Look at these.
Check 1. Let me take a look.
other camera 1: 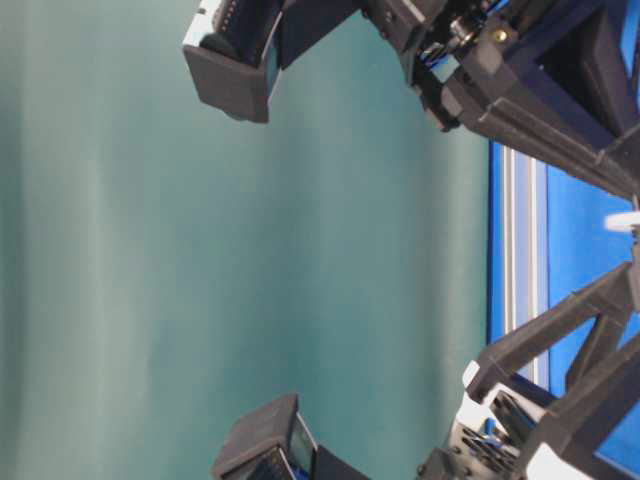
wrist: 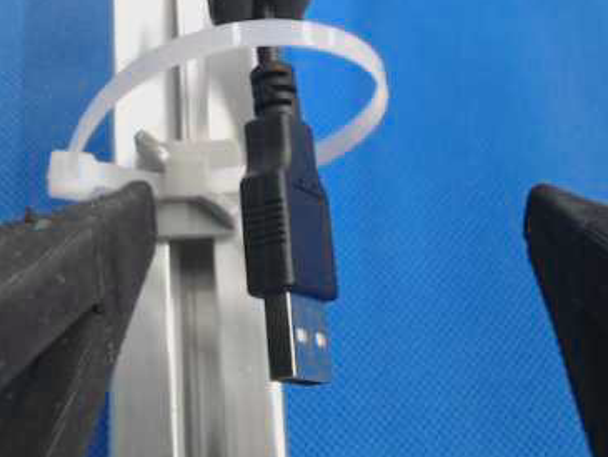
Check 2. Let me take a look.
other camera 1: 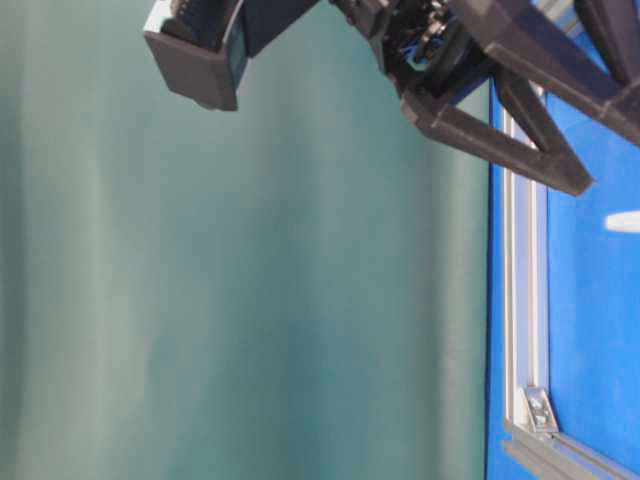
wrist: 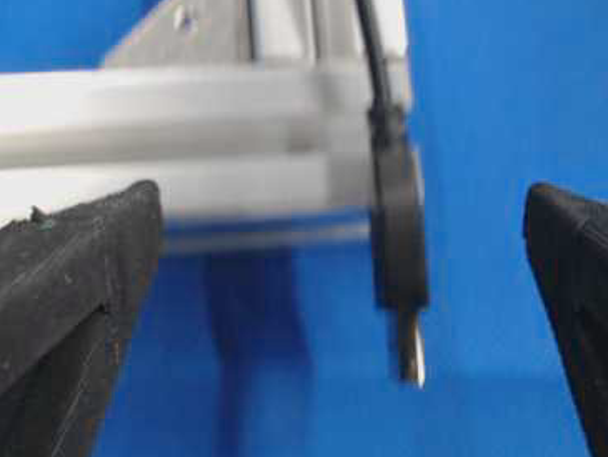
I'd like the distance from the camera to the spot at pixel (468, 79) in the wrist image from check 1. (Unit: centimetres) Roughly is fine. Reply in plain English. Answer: Its depth is about 25 cm.
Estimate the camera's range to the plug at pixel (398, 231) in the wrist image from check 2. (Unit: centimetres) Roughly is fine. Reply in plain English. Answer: It's about 18 cm away.
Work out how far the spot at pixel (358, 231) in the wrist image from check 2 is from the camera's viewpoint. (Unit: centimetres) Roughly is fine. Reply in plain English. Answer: It's about 20 cm away.
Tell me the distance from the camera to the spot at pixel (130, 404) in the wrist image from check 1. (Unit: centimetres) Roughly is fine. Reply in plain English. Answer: That's 18 cm.
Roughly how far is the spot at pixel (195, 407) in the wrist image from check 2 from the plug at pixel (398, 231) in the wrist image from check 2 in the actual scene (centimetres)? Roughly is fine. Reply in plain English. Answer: Close to 6 cm.
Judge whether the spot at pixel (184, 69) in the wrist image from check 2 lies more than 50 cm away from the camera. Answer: no
